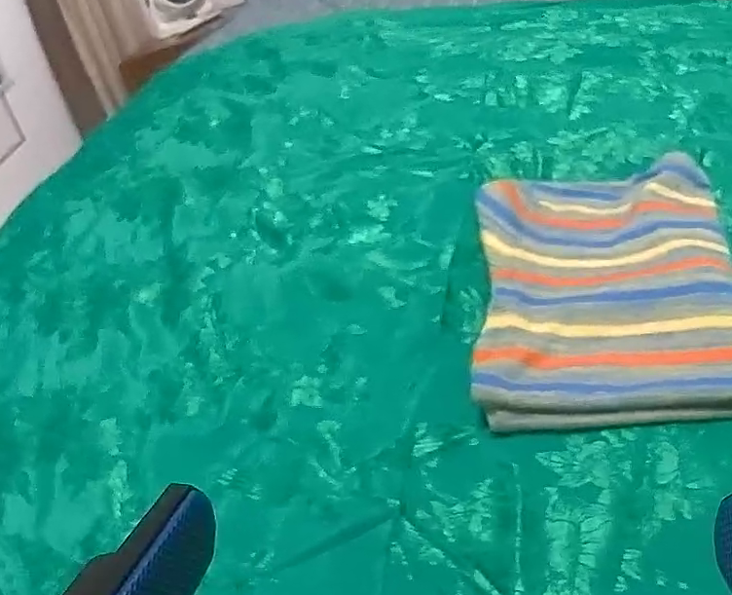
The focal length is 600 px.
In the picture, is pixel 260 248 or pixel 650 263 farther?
pixel 260 248

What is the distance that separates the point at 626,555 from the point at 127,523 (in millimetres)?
306

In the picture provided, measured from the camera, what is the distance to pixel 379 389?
39.3 cm

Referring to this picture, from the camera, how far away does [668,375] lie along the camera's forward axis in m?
0.328

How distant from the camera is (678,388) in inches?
12.49

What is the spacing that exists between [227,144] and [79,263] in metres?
0.256

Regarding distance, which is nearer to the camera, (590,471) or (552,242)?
(590,471)

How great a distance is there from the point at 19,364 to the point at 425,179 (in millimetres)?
445

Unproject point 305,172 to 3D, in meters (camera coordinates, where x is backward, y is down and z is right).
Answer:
(-0.651, -0.136, -0.069)

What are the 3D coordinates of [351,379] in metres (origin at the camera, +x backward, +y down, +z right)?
(-0.405, 0.055, -0.010)

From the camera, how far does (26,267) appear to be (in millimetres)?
680

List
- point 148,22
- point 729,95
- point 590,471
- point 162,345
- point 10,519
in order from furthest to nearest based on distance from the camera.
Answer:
point 148,22 → point 729,95 → point 162,345 → point 10,519 → point 590,471

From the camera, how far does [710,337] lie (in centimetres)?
34.1

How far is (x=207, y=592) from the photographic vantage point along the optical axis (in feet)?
1.018

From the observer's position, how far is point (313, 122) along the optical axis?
0.757 metres

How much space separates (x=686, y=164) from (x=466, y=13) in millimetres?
683

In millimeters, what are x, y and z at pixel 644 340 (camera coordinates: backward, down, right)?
(-358, 27, 179)

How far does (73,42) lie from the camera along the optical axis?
1988mm

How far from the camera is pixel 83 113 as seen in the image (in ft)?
7.017

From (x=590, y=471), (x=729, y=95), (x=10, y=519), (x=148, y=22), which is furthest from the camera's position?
(x=148, y=22)

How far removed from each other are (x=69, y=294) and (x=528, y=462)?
1.647 feet

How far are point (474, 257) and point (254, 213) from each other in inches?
9.94

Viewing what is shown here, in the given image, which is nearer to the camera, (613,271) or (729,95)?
(613,271)
